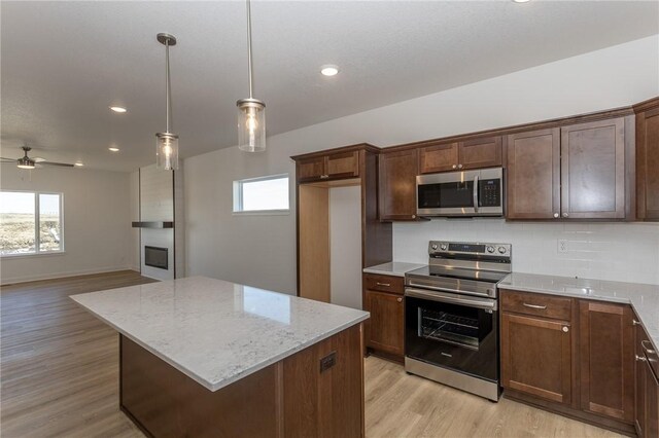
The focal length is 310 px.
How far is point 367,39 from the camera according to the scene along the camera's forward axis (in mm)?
2320

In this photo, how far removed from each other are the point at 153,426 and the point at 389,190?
278 centimetres

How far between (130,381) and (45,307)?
442 centimetres

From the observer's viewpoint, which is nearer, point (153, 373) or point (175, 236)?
point (153, 373)

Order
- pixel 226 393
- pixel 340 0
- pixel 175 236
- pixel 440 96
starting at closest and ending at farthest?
pixel 226 393 → pixel 340 0 → pixel 440 96 → pixel 175 236

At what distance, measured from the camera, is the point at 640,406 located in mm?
1825

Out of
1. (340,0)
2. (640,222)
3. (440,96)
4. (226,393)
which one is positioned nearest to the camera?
(226,393)

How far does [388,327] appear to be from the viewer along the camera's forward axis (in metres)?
3.09

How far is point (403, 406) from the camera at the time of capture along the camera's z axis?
96.5 inches

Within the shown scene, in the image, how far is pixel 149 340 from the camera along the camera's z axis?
4.82 feet

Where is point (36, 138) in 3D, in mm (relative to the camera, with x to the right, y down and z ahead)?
(-4636, -1279, 4973)

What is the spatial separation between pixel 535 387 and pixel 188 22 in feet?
11.7

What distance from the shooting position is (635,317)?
1906mm

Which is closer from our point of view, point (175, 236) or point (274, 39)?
point (274, 39)

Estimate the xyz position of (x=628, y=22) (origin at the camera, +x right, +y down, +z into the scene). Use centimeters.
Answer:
(205, -135, 215)

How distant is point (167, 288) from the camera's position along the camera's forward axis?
254cm

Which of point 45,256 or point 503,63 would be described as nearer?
point 503,63

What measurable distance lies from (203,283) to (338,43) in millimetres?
2238

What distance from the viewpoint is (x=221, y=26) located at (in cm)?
212

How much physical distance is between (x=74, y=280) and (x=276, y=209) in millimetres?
6127

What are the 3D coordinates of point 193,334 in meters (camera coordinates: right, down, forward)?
(-0.66, 0.56, 1.53)

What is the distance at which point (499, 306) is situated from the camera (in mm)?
2465

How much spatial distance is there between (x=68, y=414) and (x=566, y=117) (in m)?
4.40
